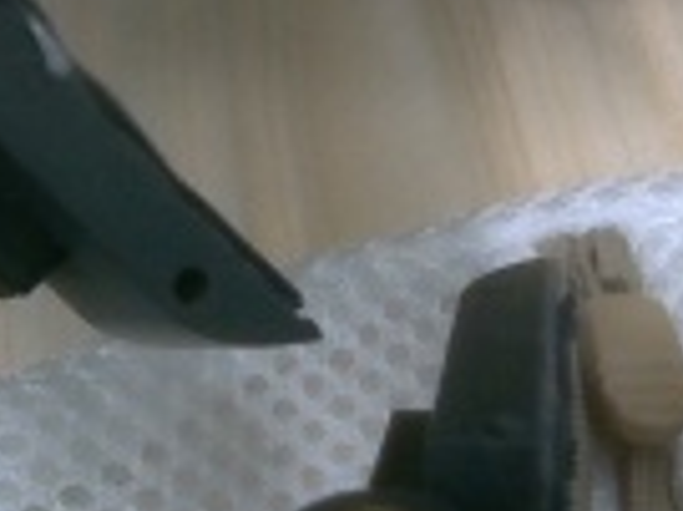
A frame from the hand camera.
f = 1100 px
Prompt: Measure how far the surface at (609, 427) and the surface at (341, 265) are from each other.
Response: Around 4.6 cm, point to point.

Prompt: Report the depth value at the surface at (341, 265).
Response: The camera is 13.1 cm from the surface at (341, 265).

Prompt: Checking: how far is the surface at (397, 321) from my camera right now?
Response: 12.6 cm.

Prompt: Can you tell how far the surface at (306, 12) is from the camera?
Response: It's 15.6 cm away.

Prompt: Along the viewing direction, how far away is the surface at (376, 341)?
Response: It's about 12.6 cm away.

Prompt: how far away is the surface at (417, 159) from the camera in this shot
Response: I'd estimate 14.2 cm.

